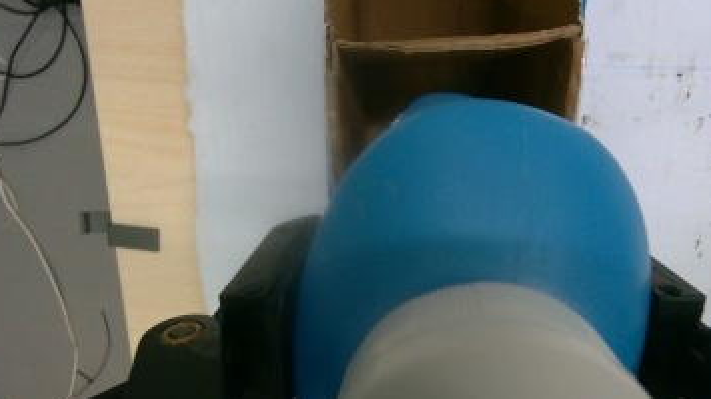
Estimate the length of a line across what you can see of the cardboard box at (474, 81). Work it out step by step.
True span: about 10.0 cm
Edge pixels: (329, 81), (577, 81)
Apparent span = 577 - 329 = 248 px
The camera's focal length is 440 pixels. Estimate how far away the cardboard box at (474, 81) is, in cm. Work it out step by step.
Distance = focal length * true span / apparent span = 440 * 10.0 / 248 = 17.7 cm
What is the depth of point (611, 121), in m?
0.340
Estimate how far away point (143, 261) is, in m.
0.380
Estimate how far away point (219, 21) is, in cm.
32.2
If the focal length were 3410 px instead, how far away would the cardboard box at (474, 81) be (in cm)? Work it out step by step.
Distance = focal length * true span / apparent span = 3410 * 10.0 / 248 = 137.5 cm
